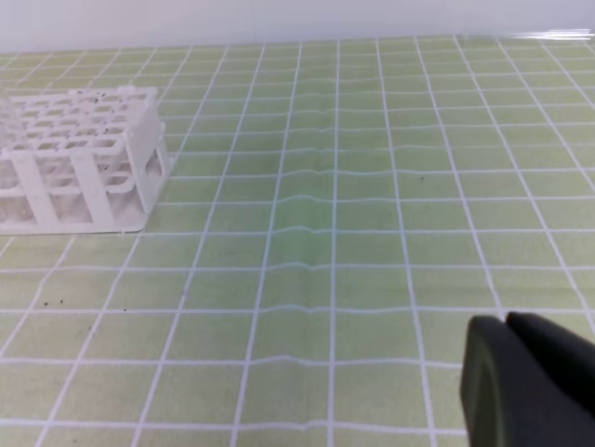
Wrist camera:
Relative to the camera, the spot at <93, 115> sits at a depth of 42.4 cm.
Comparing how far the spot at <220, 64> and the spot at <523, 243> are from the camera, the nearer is the spot at <523, 243>.
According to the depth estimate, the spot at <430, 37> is 71.3 cm from the camera.
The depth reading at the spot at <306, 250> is 38.6 cm.
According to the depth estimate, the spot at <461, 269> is 35.9 cm from the camera.
